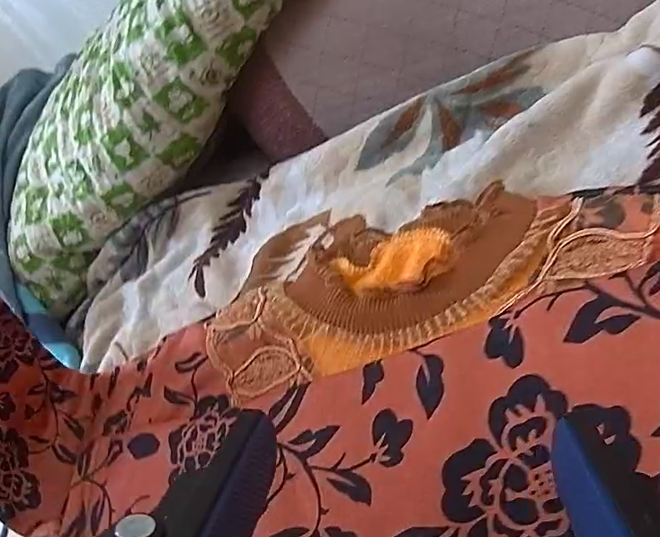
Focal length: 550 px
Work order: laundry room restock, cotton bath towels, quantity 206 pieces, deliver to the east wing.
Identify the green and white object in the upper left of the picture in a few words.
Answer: A checked pillow
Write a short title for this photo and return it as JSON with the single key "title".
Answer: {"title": "Gripper Above a Floral Garment on a Bed"}
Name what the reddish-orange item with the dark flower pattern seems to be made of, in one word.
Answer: Fabric
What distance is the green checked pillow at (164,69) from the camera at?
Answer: The green checked pillow at (164,69) appears at a camera distance of 44.1 cm.
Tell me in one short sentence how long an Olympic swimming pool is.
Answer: An Olympic swimming pool is 50 metres long.
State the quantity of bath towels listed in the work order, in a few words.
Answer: 206 pieces
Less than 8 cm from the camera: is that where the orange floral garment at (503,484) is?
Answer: Nope.
